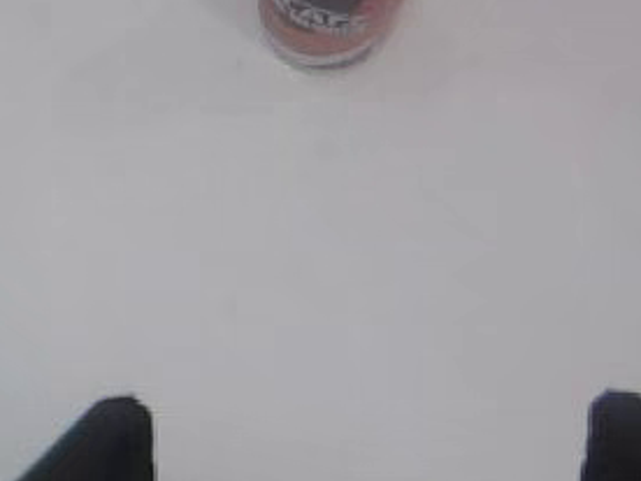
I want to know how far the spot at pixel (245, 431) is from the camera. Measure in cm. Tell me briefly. The spot at pixel (245, 431) sits 44.2 centimeters from the camera.
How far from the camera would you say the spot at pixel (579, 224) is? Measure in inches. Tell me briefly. From the viewpoint of this photo, the spot at pixel (579, 224) is 18.4 inches away.
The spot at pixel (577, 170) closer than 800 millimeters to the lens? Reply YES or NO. YES
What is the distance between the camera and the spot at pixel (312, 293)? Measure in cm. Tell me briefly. The estimated depth of the spot at pixel (312, 293) from the camera is 45.3 centimeters.
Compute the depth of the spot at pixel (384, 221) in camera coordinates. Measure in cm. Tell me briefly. The z-distance from the camera to the spot at pixel (384, 221) is 46.1 centimeters.
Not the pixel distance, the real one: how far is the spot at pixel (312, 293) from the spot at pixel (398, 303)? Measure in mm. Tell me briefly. From the spot at pixel (312, 293) to the spot at pixel (398, 303) it is 35 millimeters.
